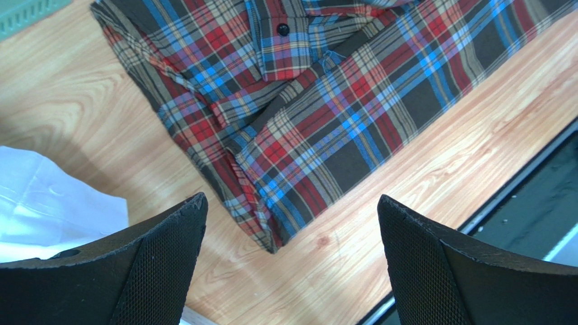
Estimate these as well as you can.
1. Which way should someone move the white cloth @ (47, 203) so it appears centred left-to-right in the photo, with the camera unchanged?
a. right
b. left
a.
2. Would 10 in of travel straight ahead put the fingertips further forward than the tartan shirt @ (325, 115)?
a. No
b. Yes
b.
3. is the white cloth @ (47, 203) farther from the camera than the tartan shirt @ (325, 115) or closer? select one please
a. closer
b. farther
a.
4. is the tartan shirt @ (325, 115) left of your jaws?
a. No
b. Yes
a.
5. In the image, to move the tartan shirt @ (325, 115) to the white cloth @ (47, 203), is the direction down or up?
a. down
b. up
a.
